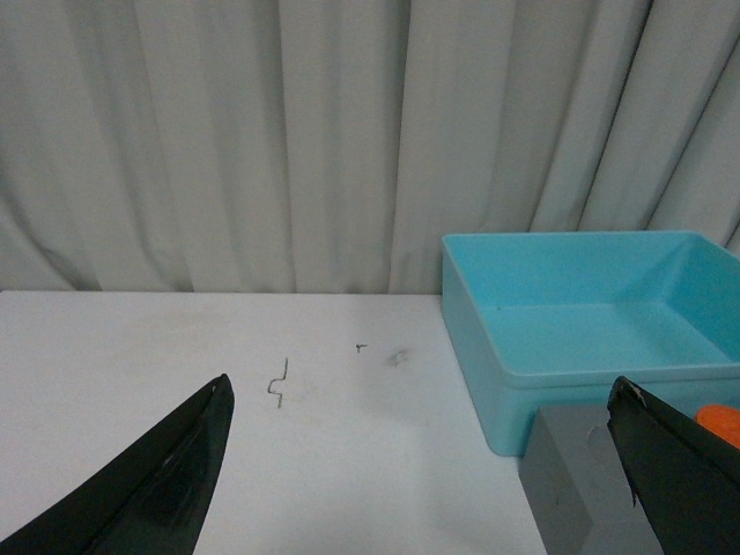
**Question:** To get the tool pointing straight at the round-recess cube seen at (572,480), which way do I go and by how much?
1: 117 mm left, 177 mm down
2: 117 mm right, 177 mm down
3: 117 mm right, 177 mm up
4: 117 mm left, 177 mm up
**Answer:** 2

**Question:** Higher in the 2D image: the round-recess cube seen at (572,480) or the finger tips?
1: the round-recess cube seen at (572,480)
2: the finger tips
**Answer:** 2

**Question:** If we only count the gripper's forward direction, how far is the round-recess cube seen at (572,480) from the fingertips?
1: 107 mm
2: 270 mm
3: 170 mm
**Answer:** 1

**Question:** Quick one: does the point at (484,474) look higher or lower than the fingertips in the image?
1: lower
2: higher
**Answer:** 1

